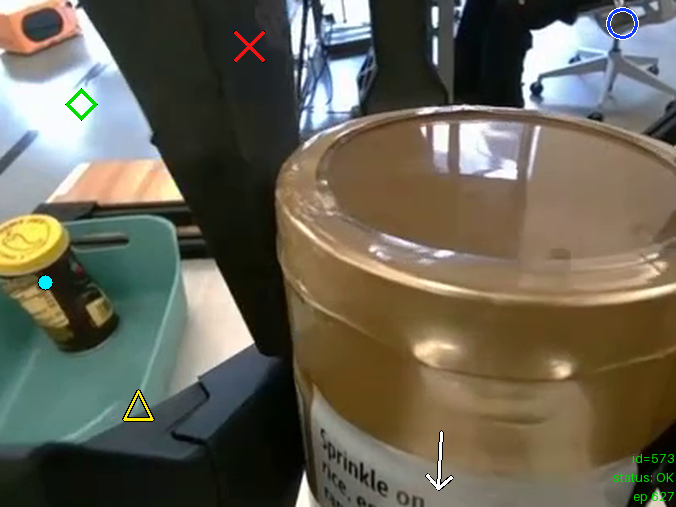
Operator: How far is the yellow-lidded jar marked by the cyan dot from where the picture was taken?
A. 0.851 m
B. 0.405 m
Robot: B. 0.405 m
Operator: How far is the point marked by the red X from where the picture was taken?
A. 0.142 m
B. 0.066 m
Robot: B. 0.066 m
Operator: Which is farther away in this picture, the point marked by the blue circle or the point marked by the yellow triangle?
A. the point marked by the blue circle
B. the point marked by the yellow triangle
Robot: A. the point marked by the blue circle
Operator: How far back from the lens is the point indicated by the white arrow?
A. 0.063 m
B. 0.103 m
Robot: A. 0.063 m
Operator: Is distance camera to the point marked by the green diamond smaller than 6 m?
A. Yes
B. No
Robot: A. Yes
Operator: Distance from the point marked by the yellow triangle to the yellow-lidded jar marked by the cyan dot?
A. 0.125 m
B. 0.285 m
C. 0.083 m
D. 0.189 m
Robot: A. 0.125 m
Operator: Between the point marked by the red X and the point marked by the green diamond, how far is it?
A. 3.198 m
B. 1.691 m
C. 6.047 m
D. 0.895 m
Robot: A. 3.198 m
